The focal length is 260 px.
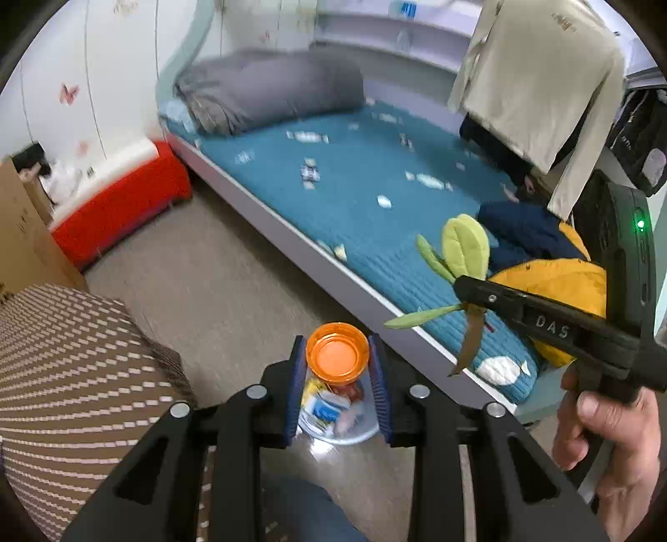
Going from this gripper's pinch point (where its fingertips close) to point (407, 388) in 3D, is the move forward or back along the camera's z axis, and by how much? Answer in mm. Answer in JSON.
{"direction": "back", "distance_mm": 53}

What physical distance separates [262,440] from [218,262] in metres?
1.088

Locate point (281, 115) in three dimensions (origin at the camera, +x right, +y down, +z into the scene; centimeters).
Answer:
(-23.2, -69.9, 92.5)

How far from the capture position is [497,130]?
1.668 ft

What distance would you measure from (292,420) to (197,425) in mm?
31

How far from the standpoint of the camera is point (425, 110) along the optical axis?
1218mm

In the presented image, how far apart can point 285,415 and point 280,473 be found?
794mm

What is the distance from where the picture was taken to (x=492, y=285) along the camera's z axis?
0.155 meters

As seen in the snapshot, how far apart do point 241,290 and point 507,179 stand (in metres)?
1.310

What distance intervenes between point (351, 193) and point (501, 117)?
0.494 m

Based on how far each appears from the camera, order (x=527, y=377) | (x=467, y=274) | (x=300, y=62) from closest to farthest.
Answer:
(x=467, y=274)
(x=527, y=377)
(x=300, y=62)

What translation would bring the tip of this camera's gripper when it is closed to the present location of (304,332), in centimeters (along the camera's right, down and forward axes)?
(-10.9, 15.7, 76.7)

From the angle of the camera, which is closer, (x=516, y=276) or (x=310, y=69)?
(x=516, y=276)

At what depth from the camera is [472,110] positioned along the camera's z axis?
509 millimetres

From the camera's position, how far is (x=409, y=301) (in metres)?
0.514

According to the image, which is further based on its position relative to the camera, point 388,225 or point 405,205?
point 405,205

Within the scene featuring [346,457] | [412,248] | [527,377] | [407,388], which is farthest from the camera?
[346,457]

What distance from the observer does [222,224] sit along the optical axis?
1.151 meters

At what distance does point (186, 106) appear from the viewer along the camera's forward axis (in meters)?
0.888

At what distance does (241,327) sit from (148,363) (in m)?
0.786

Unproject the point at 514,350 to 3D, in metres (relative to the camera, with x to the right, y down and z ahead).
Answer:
(0.389, 0.158, 0.441)

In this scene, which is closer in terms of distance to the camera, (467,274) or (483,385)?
(467,274)

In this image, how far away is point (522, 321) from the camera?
0.116 metres

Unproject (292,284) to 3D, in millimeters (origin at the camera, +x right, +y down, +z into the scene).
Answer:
(-168, 27, 1001)

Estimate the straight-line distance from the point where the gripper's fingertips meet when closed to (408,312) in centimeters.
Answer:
41.1

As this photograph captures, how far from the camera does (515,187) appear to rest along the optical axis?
36.47 inches

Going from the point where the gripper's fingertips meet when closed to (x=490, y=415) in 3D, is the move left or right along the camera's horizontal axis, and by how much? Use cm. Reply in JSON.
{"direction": "right", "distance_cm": 4.6}
